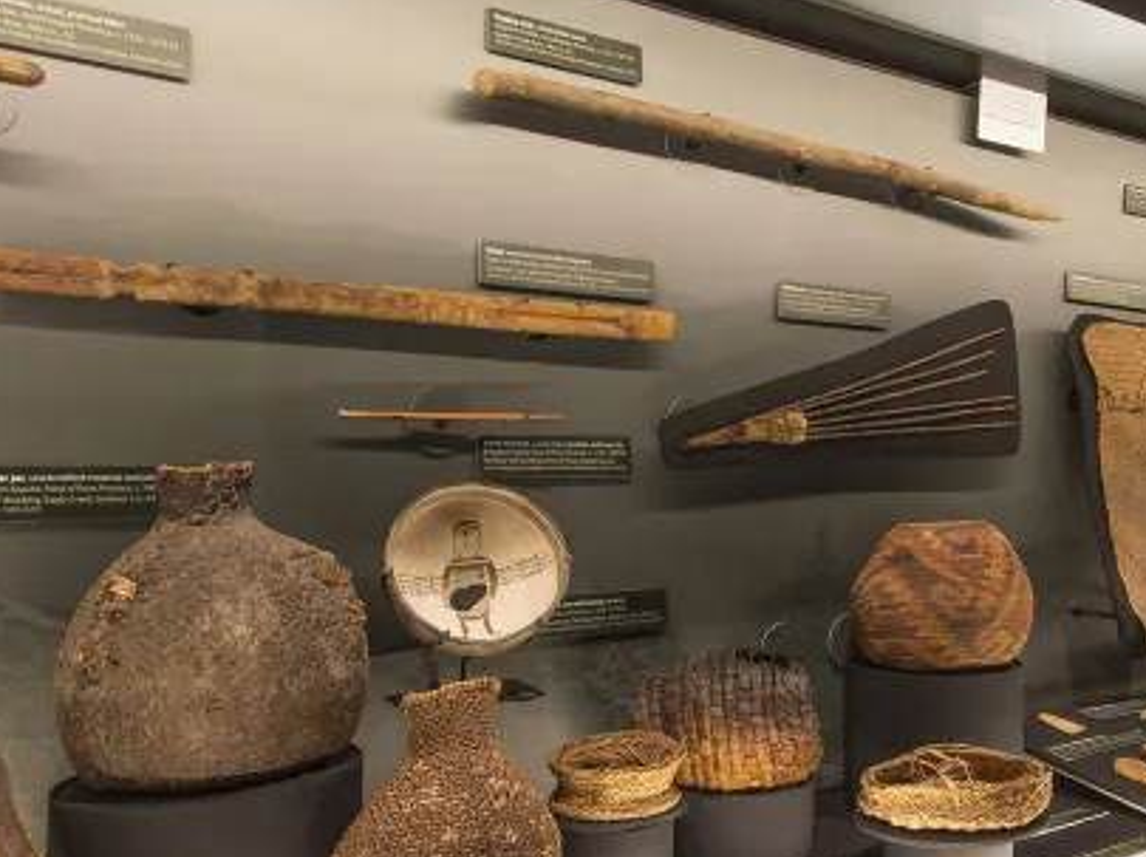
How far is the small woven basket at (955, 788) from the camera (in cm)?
118.4
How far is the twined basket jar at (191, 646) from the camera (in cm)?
90.2
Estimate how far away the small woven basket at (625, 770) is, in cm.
107.4
